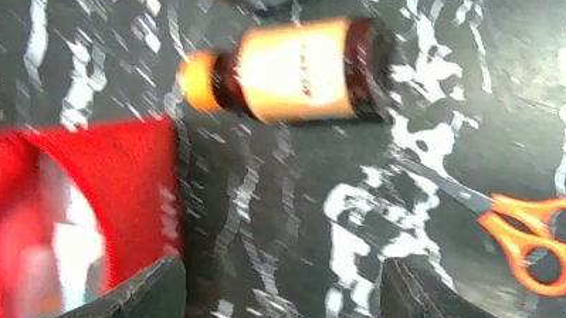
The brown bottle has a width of 1.6 inches.
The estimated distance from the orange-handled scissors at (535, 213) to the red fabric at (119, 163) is 7.2 inches.
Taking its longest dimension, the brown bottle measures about 4.0 inches.
